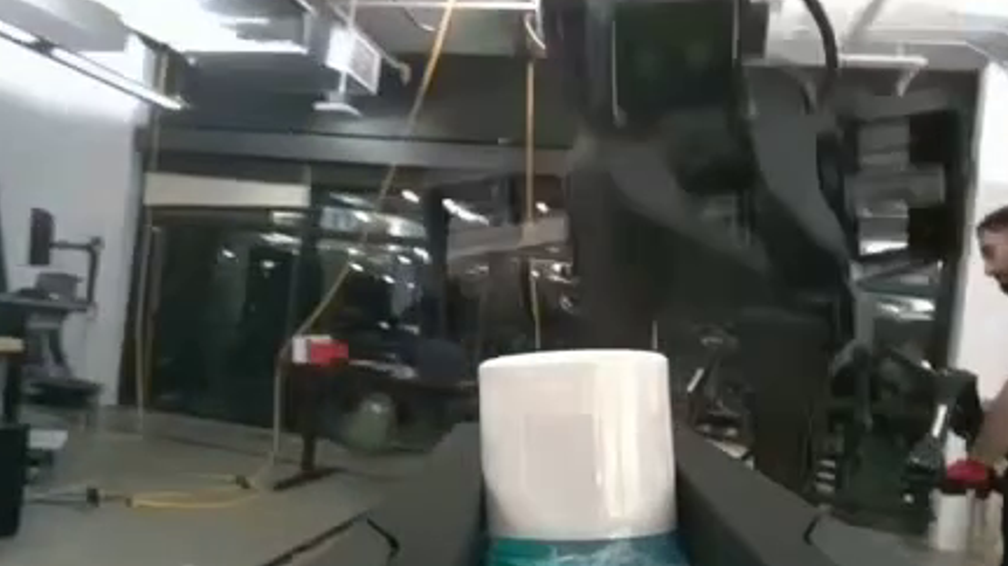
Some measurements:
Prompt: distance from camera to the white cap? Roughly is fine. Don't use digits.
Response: eighty-two millimetres

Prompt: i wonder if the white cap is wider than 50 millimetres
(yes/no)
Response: no

